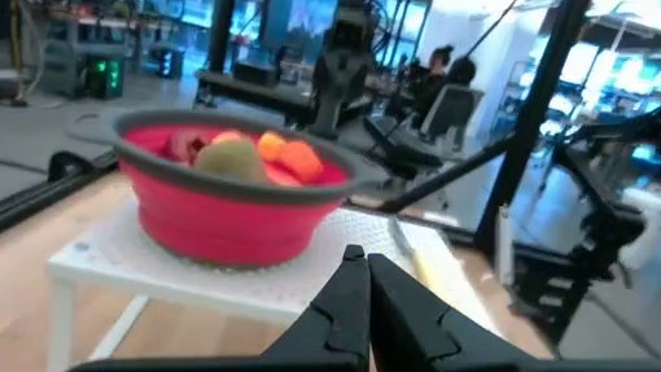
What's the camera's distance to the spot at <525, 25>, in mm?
About 4350 mm.
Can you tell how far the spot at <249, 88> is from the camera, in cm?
About 122 cm.
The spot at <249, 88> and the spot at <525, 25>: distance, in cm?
About 409 cm.
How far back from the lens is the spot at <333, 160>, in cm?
About 39 cm.
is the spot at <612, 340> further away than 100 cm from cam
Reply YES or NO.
YES.
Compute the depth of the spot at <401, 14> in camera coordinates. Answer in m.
About 4.49 m.
